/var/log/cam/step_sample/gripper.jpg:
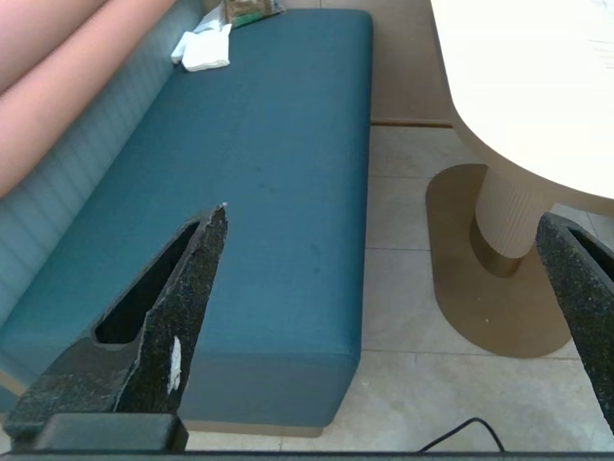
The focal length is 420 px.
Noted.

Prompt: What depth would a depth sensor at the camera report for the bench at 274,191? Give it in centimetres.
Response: 76.2 cm.

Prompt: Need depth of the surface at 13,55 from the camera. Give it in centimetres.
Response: 64.0 cm.

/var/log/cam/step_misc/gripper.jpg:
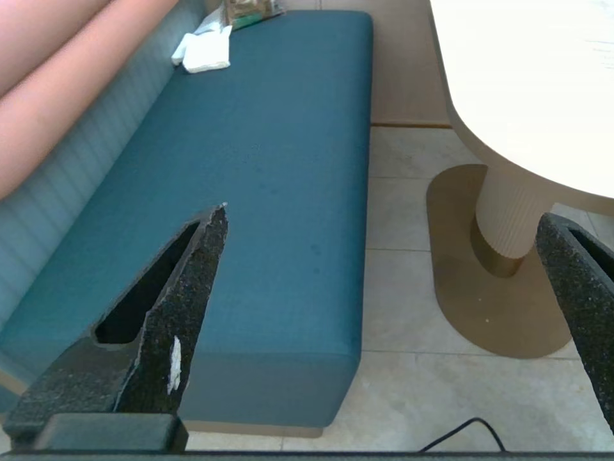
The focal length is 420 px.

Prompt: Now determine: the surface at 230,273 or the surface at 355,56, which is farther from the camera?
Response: The surface at 355,56.

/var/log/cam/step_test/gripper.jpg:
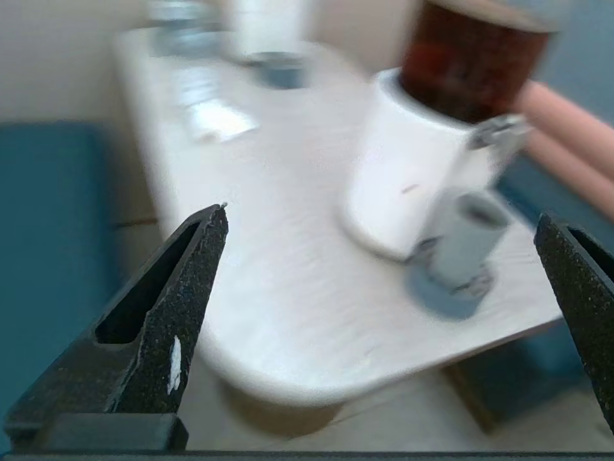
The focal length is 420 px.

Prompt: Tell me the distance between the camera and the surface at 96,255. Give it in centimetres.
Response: 94.2 cm.

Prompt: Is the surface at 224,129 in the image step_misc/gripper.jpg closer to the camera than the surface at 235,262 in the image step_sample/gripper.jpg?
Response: No.

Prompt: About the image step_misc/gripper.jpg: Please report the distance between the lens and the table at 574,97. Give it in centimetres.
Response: 41.4 cm.

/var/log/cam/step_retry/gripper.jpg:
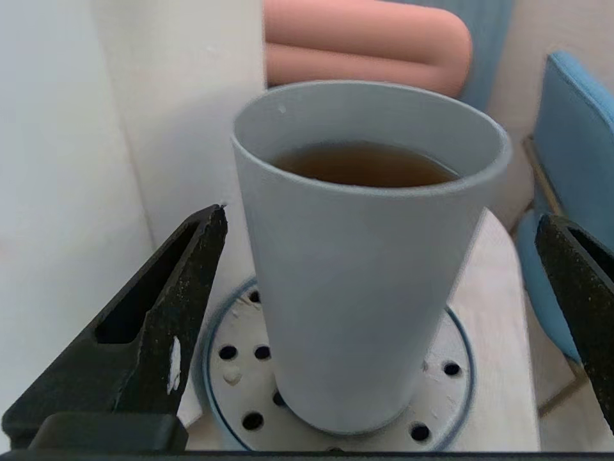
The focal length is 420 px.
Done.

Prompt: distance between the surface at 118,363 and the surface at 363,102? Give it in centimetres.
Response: 11.7 cm.

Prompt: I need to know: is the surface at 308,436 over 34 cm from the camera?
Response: No.

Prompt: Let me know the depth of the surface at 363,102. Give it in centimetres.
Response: 15.4 cm.

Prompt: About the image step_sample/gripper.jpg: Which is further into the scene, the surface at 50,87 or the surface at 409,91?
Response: The surface at 409,91.

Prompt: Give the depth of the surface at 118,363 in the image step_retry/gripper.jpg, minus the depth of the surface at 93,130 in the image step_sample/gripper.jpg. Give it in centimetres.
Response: -78.6 cm.

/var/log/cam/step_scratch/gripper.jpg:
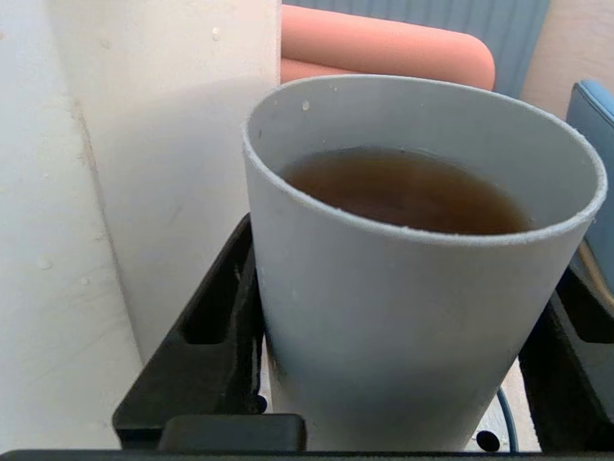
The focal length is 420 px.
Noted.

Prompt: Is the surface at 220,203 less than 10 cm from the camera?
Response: No.

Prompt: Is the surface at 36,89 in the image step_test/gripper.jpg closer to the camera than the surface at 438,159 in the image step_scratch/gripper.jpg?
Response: No.

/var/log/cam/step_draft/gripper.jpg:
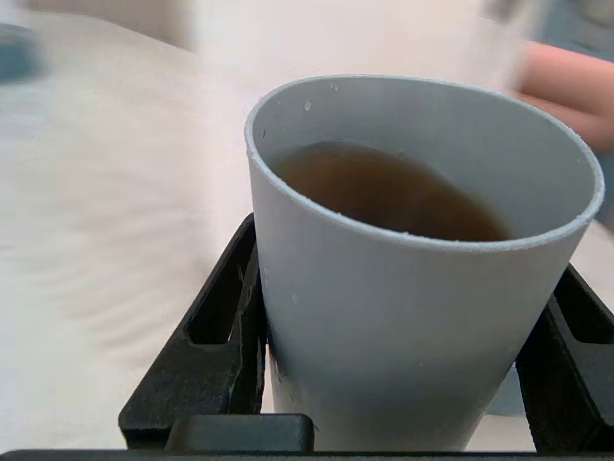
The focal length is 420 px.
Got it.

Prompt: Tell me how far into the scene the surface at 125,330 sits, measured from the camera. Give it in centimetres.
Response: 34.1 cm.

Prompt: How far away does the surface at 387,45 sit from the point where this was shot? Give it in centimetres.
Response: 20.7 cm.

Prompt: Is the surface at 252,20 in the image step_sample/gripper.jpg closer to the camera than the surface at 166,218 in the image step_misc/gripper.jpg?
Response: No.

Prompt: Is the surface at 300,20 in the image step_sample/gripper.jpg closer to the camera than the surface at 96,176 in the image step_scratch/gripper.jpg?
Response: No.

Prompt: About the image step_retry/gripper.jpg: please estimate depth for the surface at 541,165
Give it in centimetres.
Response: 80.1 cm.

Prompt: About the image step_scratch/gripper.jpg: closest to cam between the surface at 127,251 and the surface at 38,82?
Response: The surface at 38,82.

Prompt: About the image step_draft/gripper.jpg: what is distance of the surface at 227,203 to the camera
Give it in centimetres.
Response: 30.6 cm.

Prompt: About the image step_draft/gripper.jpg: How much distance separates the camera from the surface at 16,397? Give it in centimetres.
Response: 29.6 cm.

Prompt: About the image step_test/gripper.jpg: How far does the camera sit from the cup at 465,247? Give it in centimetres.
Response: 53.3 cm.

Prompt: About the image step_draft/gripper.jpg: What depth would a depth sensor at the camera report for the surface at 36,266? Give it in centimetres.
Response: 39.4 cm.

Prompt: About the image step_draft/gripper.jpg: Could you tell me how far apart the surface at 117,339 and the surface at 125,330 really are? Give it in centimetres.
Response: 0.9 cm.

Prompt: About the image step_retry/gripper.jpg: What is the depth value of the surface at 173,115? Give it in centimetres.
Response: 15.5 cm.

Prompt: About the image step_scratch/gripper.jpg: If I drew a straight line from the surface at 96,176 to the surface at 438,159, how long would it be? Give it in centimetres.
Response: 9.8 cm.

